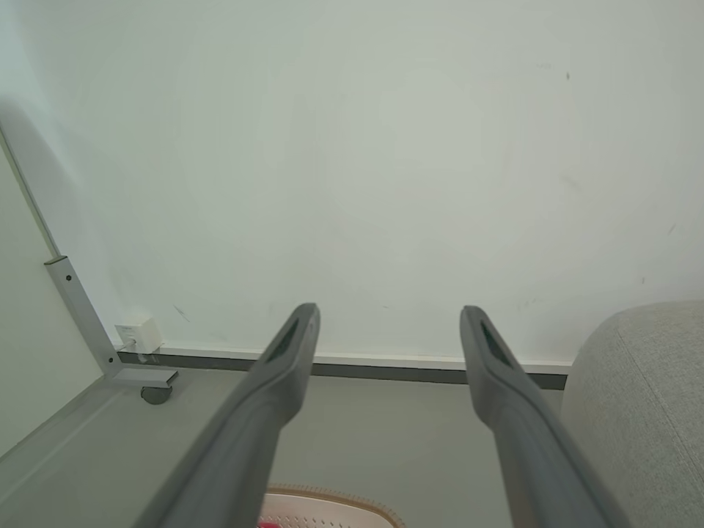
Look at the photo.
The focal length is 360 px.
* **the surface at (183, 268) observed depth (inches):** 34.9
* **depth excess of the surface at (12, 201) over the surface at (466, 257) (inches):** 4.3
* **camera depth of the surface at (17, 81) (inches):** 32.3
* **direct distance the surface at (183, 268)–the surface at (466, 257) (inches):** 25.4
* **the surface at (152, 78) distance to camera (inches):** 28.3
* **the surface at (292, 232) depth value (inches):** 29.8
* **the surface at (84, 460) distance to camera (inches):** 30.3
